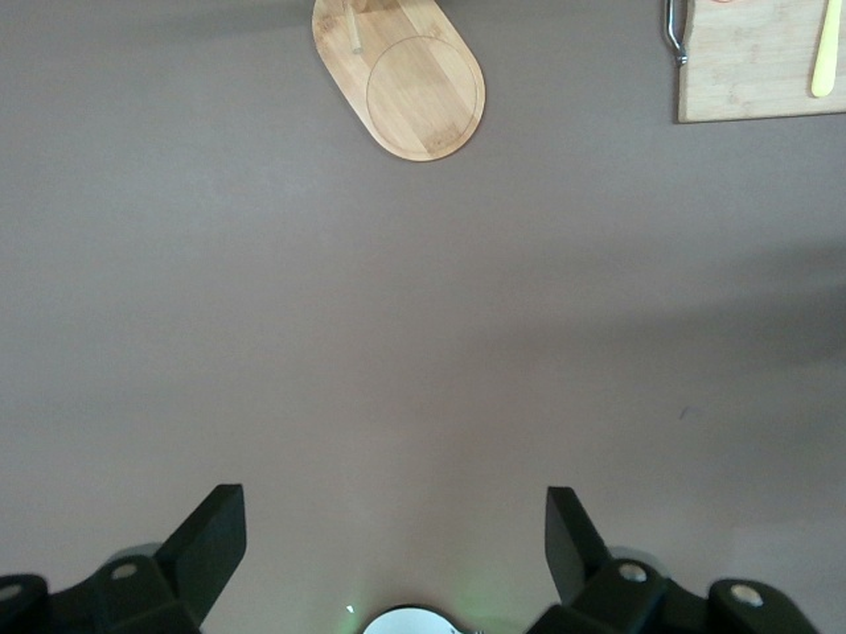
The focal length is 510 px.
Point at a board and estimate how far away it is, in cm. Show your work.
Position in the image: (394, 56)
Edge pixels: (347, 101), (455, 29)
Apparent size = sqrt((455 - 347)^2 + (101 - 29)^2) = 130 px
Actual size ≈ 13.8 cm
Distance from the camera = focal length * actual size / apparent size = 510 * 13.8 / 130 = 54.1 cm
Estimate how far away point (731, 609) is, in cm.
9.2
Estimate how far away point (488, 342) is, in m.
0.629
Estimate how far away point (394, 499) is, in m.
0.676
